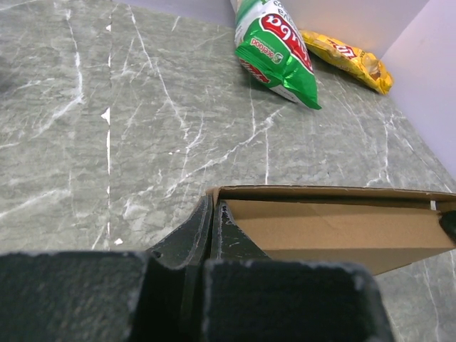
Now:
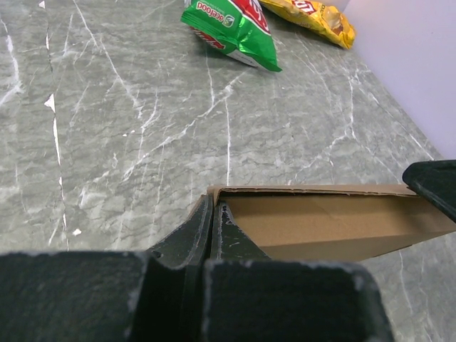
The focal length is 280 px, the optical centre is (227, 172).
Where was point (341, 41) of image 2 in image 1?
[378, 87]
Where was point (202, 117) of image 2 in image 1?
[243, 144]
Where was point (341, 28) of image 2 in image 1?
[379, 75]
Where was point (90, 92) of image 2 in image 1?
[142, 110]
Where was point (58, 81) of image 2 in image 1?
[115, 96]
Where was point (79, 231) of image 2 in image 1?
[121, 241]
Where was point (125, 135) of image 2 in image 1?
[170, 153]
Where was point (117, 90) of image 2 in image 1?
[166, 110]
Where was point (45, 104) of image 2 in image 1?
[101, 116]
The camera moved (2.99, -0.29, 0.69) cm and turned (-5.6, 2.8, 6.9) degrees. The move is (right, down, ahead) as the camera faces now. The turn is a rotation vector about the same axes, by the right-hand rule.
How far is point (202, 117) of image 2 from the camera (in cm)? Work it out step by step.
Match in image 1: (243, 144)
Lens distortion: small
Corrected for the turn = (243, 144) rotated by (5.6, -2.8, -6.9) degrees = (224, 115)
Shift in x = 224 - 202 = 22 px
Pixels from centre = 224 - 227 = -3 px
Depth = (focal length * move right - pixels from centre * move ahead) / shift = (280 * 2.99 - (-3) * 0.69) / 22 = (837.2 - (-2.07)) / 22 = 839.27 / 22 = 38.1 cm
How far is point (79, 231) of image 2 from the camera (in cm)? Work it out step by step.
Match in image 1: (121, 241)
Lens distortion: small
Corrected for the turn = (121, 241) rotated by (5.6, -2.8, -6.9) degrees = (115, 227)
Shift in x = 115 - 79 = 36 px
Pixels from centre = 115 - 227 = -112 px
Depth = (focal length * move right - pixels from centre * move ahead) / shift = (280 * 2.99 - (-112) * 0.69) / 36 = (837.2 - (-77.28)) / 36 = 914.48 / 36 = 25.4 cm
